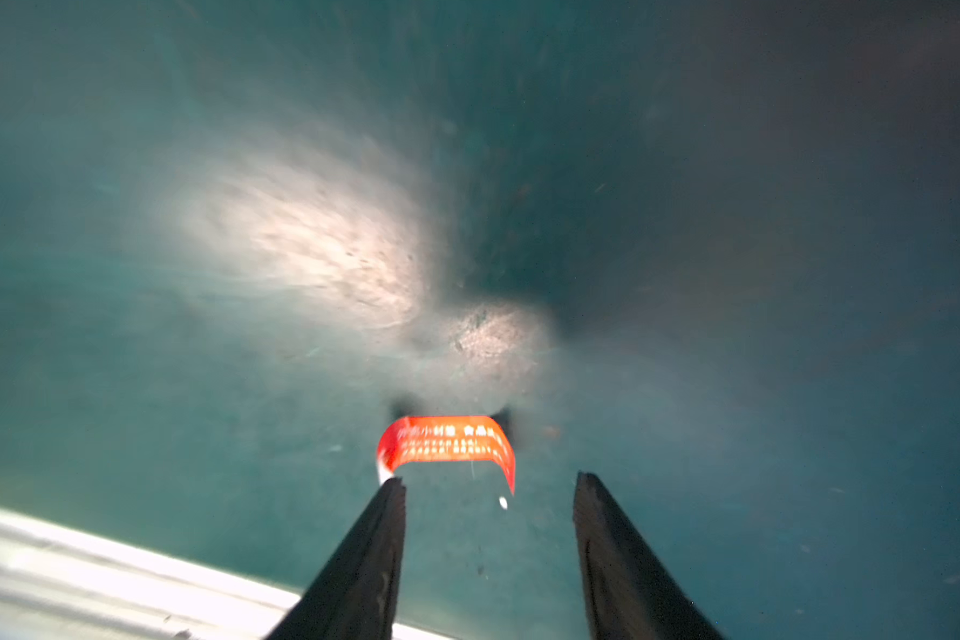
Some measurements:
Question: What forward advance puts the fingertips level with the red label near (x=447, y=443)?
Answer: Approximately 0.040 m.

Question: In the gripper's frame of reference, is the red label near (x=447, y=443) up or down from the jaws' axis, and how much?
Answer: 0.023 m down.

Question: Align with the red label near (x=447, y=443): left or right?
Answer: Left.

